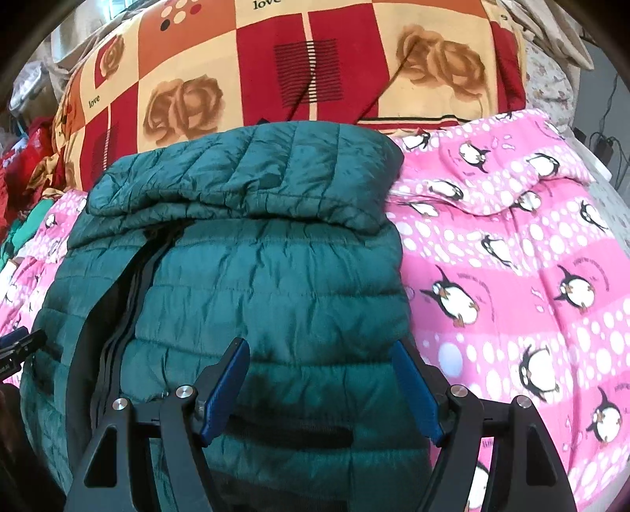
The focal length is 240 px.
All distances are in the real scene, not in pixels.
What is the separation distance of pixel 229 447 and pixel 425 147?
41.3 centimetres

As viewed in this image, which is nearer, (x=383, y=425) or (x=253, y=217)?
(x=383, y=425)

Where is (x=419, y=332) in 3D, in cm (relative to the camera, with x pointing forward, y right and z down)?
(15.6, 7.1, 3.7)

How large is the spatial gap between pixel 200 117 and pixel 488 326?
522 mm

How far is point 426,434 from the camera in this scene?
6.5 centimetres

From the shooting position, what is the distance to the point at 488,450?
0.106m

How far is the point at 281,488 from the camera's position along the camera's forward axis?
9.0cm

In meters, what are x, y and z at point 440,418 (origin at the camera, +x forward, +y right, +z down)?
(0.062, 0.040, 0.045)

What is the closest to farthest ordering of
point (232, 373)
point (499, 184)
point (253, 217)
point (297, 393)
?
point (232, 373) → point (297, 393) → point (253, 217) → point (499, 184)

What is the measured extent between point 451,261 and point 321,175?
14.4 cm

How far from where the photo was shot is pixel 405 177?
28.7 centimetres

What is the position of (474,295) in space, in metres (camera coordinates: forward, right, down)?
(0.177, 0.133, 0.013)

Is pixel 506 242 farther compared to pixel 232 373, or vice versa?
pixel 506 242

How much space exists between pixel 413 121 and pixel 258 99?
10.46 inches

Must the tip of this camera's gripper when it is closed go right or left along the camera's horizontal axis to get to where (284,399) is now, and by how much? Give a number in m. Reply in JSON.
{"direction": "left", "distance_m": 0.019}

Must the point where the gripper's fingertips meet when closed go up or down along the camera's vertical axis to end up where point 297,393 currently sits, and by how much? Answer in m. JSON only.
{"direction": "down", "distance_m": 0.024}

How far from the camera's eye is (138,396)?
0.379 ft

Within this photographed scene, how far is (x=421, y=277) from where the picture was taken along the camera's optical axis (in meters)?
0.188

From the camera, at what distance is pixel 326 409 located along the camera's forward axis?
0.115 meters

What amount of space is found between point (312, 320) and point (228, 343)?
5.3 cm

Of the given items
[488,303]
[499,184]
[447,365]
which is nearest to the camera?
[447,365]

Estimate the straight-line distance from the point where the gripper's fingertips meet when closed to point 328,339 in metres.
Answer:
0.010

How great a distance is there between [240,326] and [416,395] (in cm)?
10.8

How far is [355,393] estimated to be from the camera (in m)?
0.119

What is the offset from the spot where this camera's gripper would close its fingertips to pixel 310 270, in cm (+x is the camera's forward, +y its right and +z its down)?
(4.1, -0.6, -4.3)

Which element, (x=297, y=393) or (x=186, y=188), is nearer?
(x=297, y=393)

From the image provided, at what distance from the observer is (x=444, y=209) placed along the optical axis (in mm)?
266
